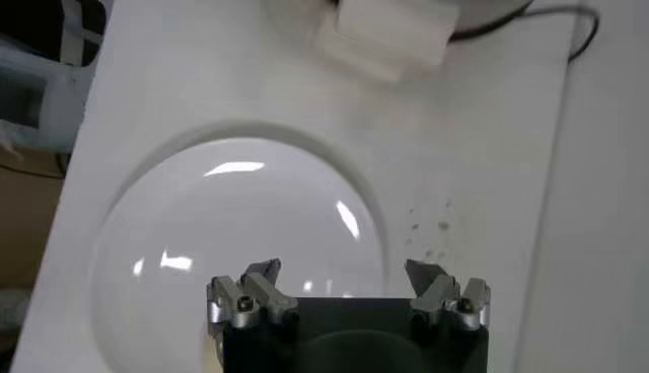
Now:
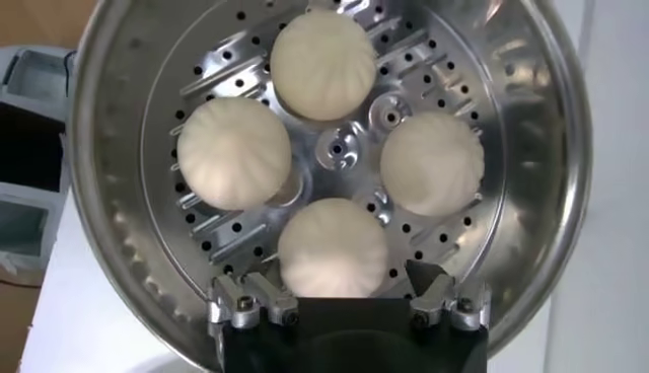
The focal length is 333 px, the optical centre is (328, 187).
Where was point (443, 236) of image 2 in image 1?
out of view
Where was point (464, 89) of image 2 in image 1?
out of view
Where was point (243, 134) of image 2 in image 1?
out of view
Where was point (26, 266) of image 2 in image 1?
[24, 140]
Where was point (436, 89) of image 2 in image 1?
out of view
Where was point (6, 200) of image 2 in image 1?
[0, 64]
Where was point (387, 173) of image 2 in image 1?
out of view
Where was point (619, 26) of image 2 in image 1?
out of view
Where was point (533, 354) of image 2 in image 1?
[542, 162]
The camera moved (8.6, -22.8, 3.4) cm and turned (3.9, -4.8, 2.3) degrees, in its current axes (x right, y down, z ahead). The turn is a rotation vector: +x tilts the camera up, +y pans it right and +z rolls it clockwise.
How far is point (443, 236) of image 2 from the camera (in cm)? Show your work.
Same point in image 1: out of view, so can't triangulate
Estimated depth ≈ 26.4 cm
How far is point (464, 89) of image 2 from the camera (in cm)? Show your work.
Same point in image 1: out of view, so can't triangulate
Estimated depth ≈ 27.4 cm
